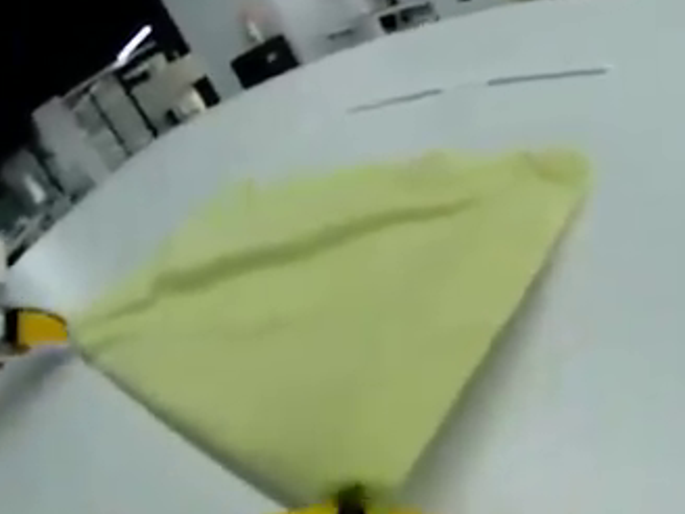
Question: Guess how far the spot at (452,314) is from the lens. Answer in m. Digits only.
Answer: 0.152

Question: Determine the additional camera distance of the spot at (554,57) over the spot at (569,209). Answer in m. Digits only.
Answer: 0.199

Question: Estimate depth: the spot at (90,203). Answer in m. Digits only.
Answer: 1.146

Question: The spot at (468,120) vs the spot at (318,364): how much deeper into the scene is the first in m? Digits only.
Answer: 0.170

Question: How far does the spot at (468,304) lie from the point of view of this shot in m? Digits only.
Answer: 0.153

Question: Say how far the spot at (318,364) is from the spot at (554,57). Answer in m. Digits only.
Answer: 0.404

